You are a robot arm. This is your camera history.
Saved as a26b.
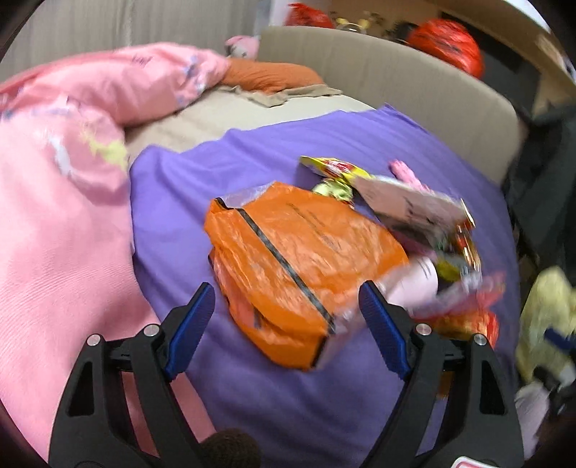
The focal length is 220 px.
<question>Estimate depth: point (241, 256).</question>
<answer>Approx. 14.1 cm.</answer>
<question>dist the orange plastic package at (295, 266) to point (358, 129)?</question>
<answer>Approx. 49.4 cm.</answer>
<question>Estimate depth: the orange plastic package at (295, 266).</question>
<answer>Approx. 13.4 cm.</answer>
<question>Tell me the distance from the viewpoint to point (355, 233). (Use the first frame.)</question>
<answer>Approx. 15.0 cm.</answer>
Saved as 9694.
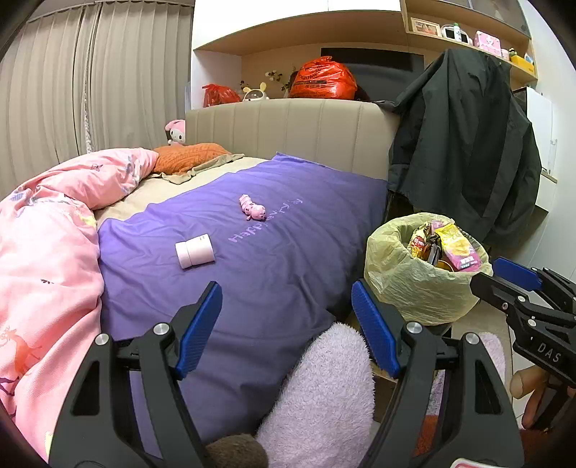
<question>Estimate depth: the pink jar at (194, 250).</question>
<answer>Approx. 37.8 cm.</answer>
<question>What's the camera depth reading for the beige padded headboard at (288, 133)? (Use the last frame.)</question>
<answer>Approx. 105.1 cm.</answer>
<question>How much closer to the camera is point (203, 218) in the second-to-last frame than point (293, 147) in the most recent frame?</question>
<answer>84.4 cm.</answer>
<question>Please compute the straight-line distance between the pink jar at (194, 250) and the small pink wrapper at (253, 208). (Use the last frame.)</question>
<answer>Approx. 20.5 cm.</answer>
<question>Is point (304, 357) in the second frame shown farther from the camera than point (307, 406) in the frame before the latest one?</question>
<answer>Yes.</answer>
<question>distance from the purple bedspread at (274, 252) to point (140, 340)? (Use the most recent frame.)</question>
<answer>Approx. 36.1 cm.</answer>
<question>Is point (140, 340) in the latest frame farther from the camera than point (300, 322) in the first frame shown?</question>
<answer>No.</answer>
